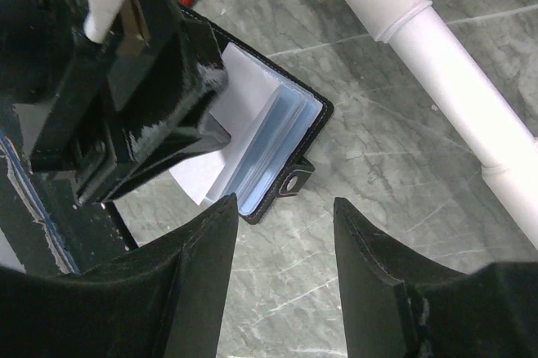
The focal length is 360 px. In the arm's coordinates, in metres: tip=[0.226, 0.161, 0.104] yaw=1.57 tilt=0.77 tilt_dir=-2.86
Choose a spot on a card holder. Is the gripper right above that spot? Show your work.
Card holder: at (289, 181)
Where the gripper would land: (327, 169)
Offset right in the picture ≈ -0.024 m
Offset up in the picture ≈ -0.007 m
Picture right, in the arm's axes = (cos(yaw), sin(yaw)) = (cos(1.57), sin(1.57)) = (0.001, 1.000)
Picture up, in the arm's axes = (-sin(yaw), cos(yaw)) = (-1.000, 0.001)
Move = offset right × picture right + offset up × picture up = -0.024 × (0.001, 1.000) + (-0.007) × (-1.000, 0.001) = (0.007, -0.024) m
New position = tip + move = (0.226, 0.161) + (0.007, -0.024) = (0.233, 0.137) m
Distance to move = √(0.007² + (-0.024)²) = 0.025 m
Lined up (within 0.02 m)? 0.025 ≥ 0.02, so no
